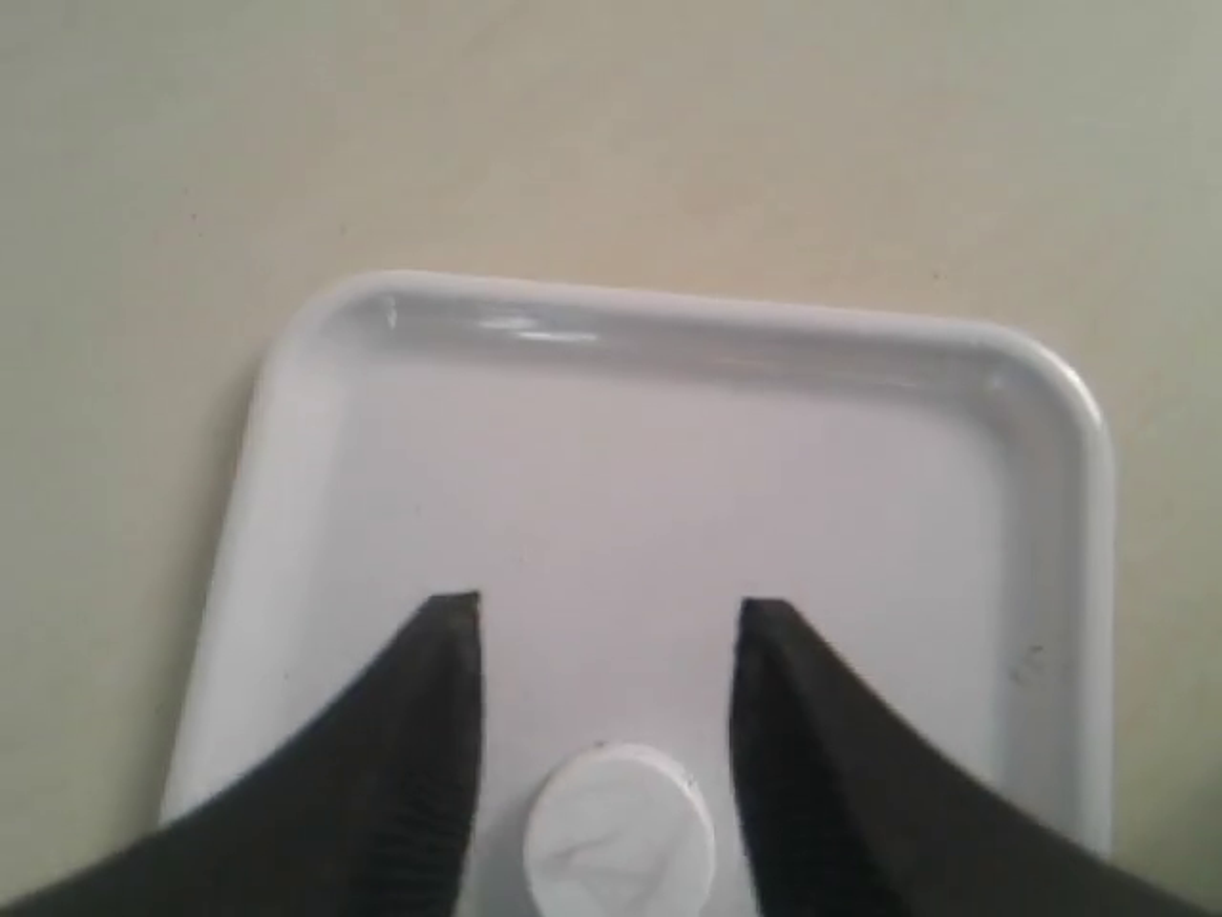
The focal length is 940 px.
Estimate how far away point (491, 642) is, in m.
0.222
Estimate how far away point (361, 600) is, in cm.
22.7
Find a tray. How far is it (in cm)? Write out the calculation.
Pixel: (764, 383)
Endpoints: (213, 574), (1111, 654)
Size in pixels = √((1111 − 213)² + (654 − 574)²) = 902 px
Actual size ≈ 20.7 cm
Depth = focal length × actual size ÷ size in pixels = 940 × 20.7 ÷ 902 = 21.6 cm
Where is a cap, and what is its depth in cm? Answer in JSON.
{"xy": [615, 837], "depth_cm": 20.2}
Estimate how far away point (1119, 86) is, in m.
0.238
